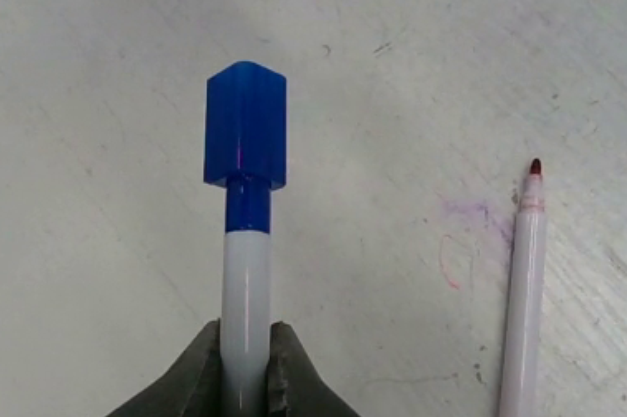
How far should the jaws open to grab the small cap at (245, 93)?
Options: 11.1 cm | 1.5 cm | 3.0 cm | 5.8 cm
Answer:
1.5 cm
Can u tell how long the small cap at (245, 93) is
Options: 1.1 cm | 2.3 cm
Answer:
2.3 cm
